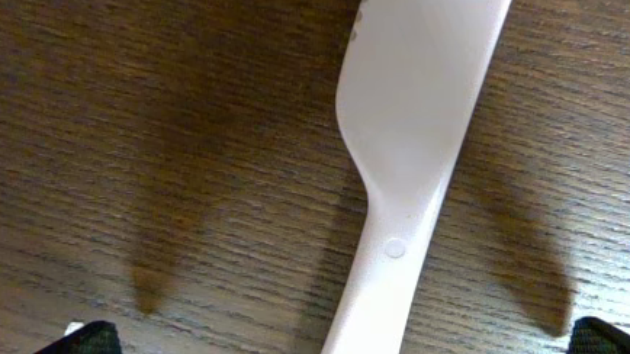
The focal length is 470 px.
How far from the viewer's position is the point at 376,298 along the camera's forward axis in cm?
9.0

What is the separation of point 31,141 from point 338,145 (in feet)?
0.19

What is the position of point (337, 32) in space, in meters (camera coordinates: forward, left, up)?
(0.078, -0.004, 0.024)

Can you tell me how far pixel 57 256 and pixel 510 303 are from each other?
0.10 metres

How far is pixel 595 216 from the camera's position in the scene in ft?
0.28

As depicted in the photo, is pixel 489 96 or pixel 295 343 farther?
pixel 295 343

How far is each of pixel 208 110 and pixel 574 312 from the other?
3.32 inches

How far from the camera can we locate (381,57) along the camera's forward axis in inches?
2.93

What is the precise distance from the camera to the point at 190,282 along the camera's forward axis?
0.10 meters

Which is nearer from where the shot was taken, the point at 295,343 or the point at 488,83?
the point at 488,83

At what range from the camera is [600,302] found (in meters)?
0.09

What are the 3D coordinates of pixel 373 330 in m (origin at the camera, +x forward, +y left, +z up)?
(0.093, -0.012, -0.031)

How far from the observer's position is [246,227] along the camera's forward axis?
94mm

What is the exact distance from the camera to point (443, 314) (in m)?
0.10

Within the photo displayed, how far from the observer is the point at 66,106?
88 millimetres

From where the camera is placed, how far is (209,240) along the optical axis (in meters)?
0.10

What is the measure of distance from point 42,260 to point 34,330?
0.78 inches

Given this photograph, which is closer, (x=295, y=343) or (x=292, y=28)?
(x=292, y=28)

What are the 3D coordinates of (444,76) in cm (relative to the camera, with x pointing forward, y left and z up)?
(7.4, -2.1, 1.6)

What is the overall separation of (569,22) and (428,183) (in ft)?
0.11

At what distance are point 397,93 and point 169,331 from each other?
72 mm
